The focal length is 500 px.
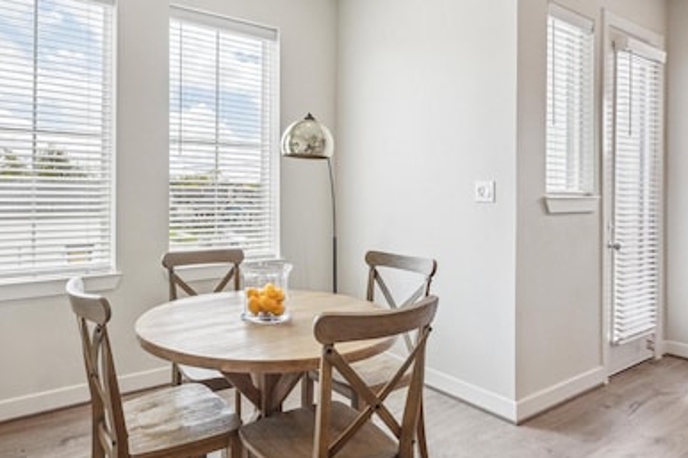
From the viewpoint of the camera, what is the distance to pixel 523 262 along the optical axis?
2.98m

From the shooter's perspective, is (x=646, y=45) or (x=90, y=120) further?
(x=646, y=45)

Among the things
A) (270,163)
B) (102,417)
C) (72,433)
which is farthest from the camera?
(270,163)

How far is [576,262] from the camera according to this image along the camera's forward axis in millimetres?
3366

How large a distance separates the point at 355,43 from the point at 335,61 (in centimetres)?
24

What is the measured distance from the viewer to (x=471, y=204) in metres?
3.14

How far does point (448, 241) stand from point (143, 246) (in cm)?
194

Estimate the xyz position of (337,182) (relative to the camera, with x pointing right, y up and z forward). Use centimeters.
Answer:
(-7, 39, 406)

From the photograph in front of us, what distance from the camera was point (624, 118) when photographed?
372cm

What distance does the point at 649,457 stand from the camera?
8.92ft

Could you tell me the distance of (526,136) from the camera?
2.94 m

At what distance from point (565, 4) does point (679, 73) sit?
5.18 feet

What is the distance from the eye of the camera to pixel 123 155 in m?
2.90

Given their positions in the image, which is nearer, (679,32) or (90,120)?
(90,120)

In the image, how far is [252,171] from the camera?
363cm

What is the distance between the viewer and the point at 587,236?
3444 mm

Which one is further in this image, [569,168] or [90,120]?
[569,168]

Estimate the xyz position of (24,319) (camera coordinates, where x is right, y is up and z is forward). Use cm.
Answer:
(-179, -50, 260)

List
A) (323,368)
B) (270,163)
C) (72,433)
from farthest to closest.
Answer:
1. (270,163)
2. (72,433)
3. (323,368)

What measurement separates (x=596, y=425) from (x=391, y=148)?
204 cm

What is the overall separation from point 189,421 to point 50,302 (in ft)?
4.88

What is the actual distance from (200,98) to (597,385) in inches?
128

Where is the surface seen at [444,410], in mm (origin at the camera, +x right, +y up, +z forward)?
(564, -1053, 3095)
